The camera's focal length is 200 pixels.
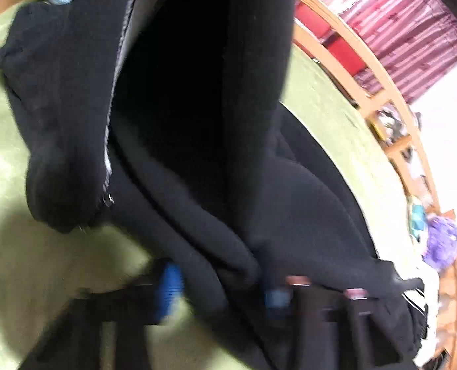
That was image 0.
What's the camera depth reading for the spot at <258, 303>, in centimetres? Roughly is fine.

9

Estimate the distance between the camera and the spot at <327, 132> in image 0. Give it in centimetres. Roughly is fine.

38

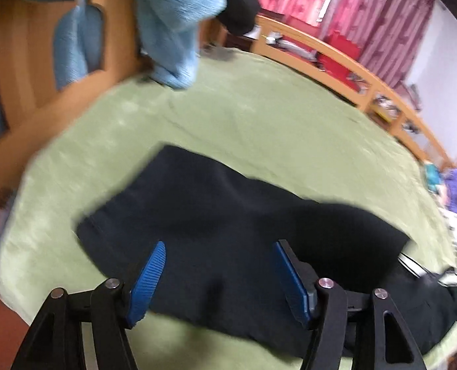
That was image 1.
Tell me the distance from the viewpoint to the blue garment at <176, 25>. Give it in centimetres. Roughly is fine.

31

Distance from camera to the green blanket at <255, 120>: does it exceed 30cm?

yes

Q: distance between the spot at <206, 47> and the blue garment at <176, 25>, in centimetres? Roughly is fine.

58

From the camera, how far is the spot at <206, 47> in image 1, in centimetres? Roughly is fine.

79

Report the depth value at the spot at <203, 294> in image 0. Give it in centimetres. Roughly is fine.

9

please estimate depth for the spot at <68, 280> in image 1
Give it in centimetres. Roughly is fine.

14

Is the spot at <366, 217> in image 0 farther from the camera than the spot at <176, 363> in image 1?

yes

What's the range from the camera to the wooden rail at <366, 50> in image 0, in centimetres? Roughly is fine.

52

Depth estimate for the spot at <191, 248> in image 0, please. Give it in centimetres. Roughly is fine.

10

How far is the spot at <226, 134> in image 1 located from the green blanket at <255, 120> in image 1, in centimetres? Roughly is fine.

11

